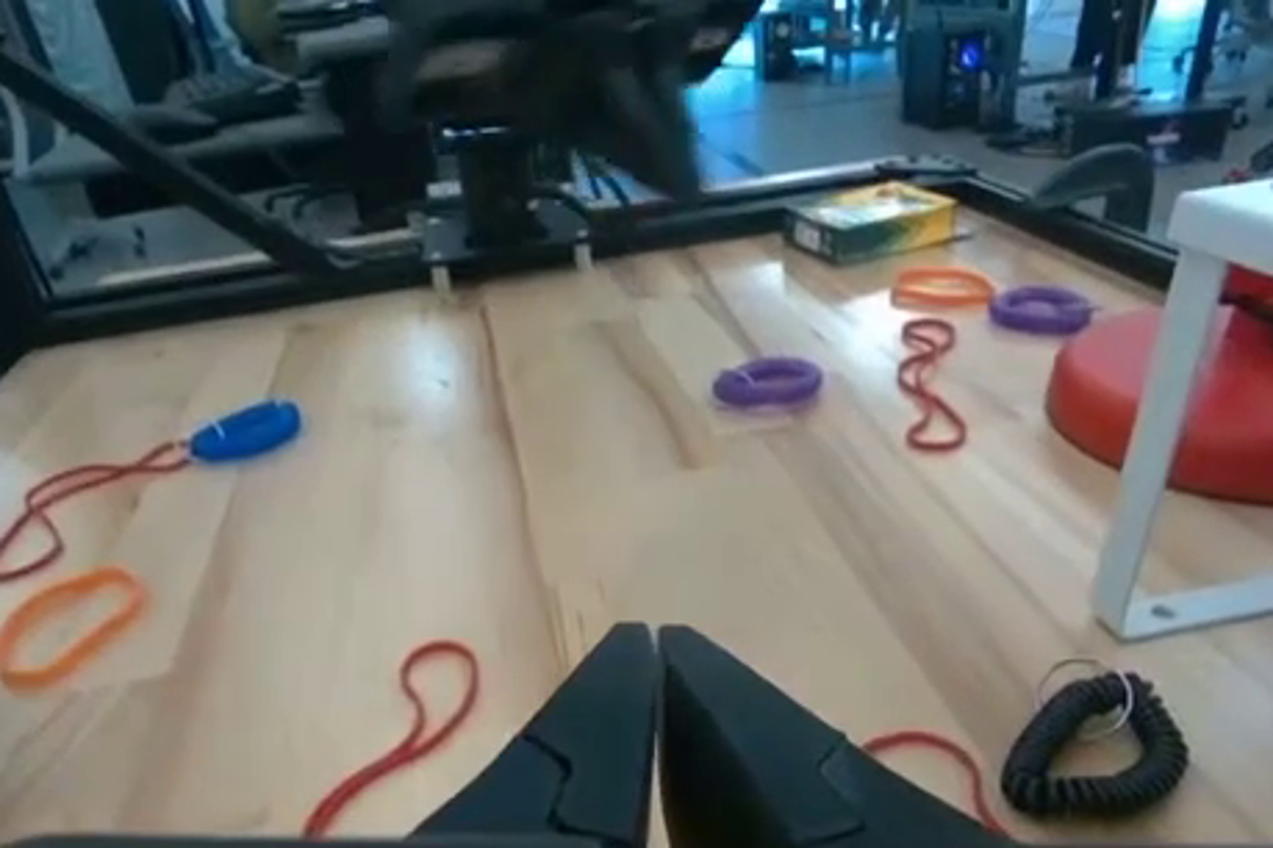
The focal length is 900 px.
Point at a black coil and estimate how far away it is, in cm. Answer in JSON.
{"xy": [1046, 793], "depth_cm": 22.8}
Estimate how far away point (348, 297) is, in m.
0.672
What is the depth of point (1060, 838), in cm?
22.6
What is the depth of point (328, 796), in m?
0.264
